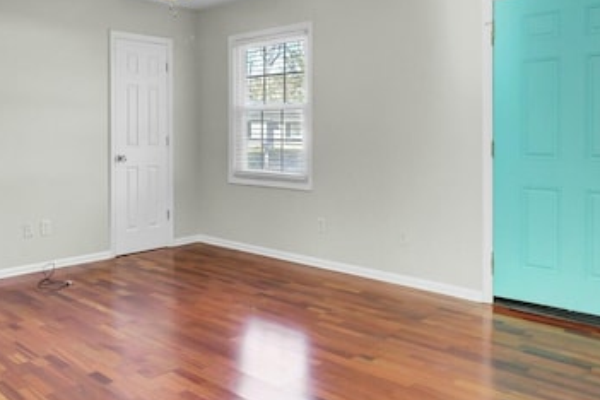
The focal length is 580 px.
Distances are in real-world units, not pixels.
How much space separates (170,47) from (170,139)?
0.95m

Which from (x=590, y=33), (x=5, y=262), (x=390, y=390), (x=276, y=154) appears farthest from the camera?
(x=276, y=154)

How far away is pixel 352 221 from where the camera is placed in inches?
195

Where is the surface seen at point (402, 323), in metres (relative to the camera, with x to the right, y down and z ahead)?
(0.61, 0.75, 3.82)

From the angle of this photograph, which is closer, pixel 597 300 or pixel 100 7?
pixel 597 300

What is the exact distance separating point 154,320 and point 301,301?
107 cm

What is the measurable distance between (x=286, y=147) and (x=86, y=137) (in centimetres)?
186

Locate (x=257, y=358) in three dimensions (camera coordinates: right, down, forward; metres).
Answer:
(-0.24, 0.83, 3.16)

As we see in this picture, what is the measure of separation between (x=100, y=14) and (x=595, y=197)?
13.5 feet

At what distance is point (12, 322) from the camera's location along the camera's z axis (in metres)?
3.50

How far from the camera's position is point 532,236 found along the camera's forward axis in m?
4.11

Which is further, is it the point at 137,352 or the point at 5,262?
the point at 5,262

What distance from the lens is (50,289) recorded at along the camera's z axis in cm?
423

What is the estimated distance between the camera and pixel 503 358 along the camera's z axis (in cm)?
335

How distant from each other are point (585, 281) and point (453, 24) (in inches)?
74.0

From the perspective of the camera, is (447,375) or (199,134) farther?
(199,134)

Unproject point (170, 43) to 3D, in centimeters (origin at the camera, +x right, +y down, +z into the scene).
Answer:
(-133, -160, 568)

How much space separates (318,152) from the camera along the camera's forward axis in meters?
5.12

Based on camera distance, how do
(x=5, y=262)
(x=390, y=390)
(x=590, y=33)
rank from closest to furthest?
(x=390, y=390) < (x=590, y=33) < (x=5, y=262)

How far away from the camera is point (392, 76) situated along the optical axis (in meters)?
4.60

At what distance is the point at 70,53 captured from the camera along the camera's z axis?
479 cm

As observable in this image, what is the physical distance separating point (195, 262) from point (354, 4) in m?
2.65

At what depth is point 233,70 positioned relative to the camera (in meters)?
5.68
